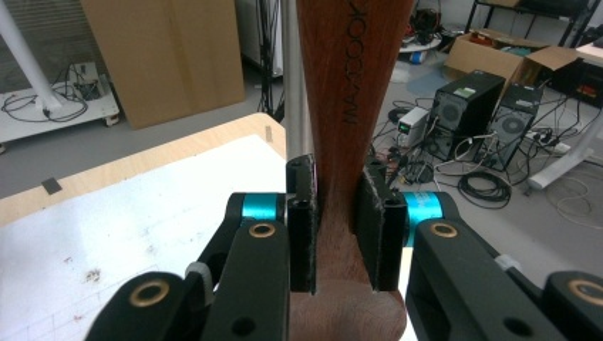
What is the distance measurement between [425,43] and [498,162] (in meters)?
1.582

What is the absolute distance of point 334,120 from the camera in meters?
0.076

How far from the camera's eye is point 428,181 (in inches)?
58.59

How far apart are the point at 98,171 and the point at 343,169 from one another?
641 mm

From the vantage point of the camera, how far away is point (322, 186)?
91 millimetres

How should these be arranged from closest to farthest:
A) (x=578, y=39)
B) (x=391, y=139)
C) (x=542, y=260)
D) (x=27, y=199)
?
(x=27, y=199), (x=542, y=260), (x=391, y=139), (x=578, y=39)

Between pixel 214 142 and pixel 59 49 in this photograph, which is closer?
pixel 214 142

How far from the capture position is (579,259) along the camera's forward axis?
1.149 meters

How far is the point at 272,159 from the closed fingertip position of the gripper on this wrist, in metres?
0.481

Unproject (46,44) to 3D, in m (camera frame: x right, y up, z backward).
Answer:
(-1.714, 0.853, -2.065)

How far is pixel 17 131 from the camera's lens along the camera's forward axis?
67.24 inches

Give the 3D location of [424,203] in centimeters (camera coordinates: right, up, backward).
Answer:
(3.4, -0.9, -8.4)

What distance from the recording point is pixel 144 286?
5.5 centimetres

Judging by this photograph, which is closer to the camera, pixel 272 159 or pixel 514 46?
pixel 272 159

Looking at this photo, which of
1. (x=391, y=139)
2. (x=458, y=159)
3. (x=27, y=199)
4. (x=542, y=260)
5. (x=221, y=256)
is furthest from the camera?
(x=391, y=139)

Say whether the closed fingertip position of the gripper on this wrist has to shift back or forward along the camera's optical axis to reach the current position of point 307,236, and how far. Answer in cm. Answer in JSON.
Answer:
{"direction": "back", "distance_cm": 3.4}

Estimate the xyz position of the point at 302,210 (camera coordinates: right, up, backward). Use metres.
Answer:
(0.000, -0.010, -0.077)

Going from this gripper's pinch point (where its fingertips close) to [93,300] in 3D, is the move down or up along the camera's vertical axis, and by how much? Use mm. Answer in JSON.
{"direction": "down", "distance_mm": 150}

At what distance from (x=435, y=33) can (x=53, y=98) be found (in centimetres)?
301.9

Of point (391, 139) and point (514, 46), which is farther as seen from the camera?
point (514, 46)

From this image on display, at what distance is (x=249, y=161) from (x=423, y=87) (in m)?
2.083

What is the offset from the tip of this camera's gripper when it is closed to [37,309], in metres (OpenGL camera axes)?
(-0.324, -0.157, -0.255)

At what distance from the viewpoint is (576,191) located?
1420 millimetres

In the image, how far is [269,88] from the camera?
161.4cm

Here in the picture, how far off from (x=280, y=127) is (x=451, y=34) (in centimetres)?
264.5

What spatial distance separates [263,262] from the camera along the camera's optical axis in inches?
2.31

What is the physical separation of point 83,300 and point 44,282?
0.222ft
